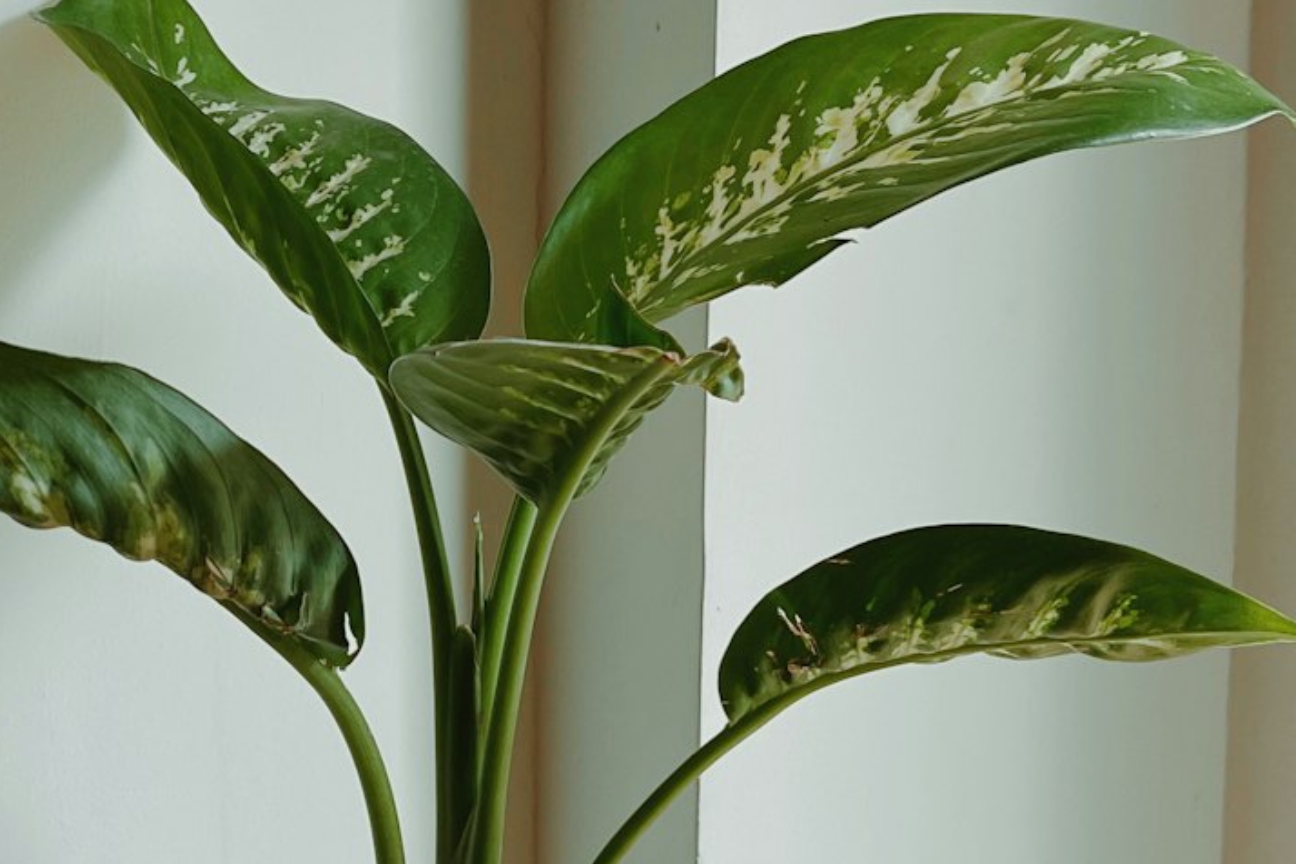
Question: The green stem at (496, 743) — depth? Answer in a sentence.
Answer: The depth is 0.836 m.

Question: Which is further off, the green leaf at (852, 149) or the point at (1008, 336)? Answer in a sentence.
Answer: That's the point at (1008, 336).

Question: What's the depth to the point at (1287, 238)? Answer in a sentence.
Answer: The point at (1287, 238) sits about 1.135 m away.

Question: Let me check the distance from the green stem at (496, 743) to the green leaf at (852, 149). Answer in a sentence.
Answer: My estimate is 0.175 m.

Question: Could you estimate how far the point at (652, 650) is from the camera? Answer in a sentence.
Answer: I'd estimate 1.020 m.

